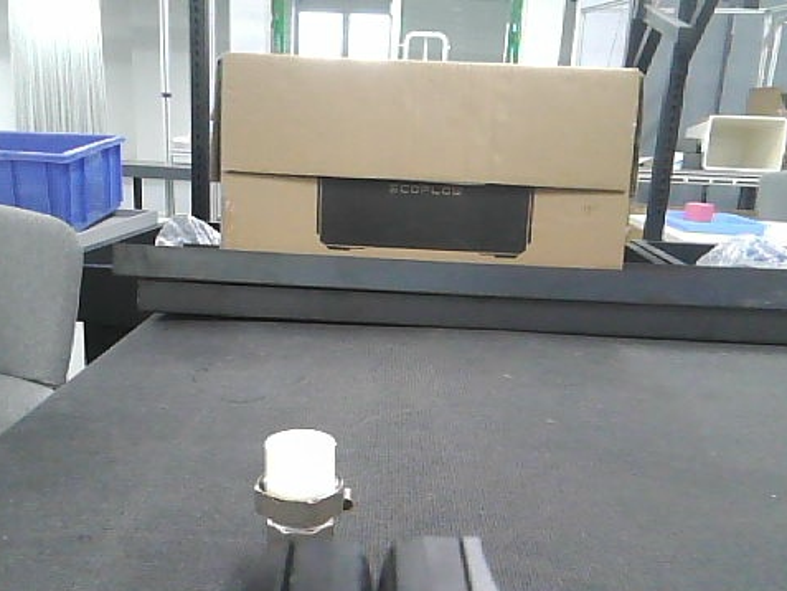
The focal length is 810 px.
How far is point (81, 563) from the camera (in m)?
0.43
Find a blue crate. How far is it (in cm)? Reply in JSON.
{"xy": [18, 172], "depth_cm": 142.8}
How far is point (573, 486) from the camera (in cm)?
53.4
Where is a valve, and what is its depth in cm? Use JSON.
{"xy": [301, 481], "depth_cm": 37.6}
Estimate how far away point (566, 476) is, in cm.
54.8
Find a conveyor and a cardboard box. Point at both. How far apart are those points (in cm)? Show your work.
Conveyor: at (645, 494), depth ~ 52.5 cm
Cardboard box: at (428, 160), depth ~ 88.4 cm
Gap in the image plane ~ 32.3 cm
Depth gap = 88.4 - 52.5 = 35.9 cm
Straight-line distance = sqrt(gap in the image plane**2 + depth gap**2) = sqrt(32.3**2 + 35.9**2) = 48.3 cm
